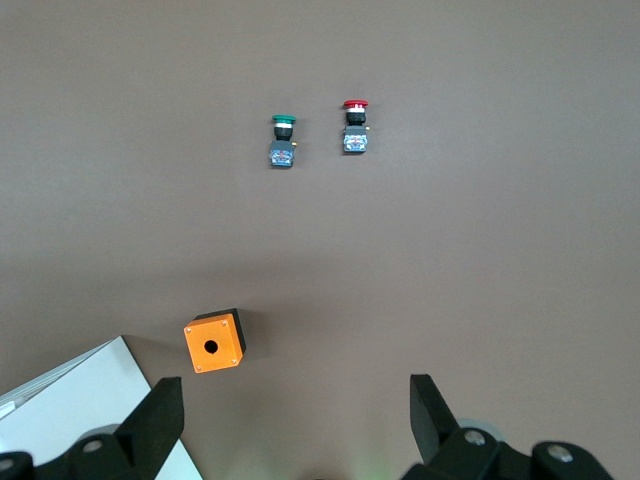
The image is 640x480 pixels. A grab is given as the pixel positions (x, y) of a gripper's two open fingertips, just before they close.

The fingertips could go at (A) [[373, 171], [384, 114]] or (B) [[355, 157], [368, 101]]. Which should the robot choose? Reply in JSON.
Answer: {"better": "B", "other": "misses"}

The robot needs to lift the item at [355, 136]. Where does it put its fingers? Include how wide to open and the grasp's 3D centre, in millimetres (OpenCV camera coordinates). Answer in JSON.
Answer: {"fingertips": [[339, 127], [371, 128]], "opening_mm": 51, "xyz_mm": [52, -179, 612]}

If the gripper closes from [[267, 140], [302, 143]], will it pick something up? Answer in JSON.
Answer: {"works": true}

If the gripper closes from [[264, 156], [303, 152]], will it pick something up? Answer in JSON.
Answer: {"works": true}

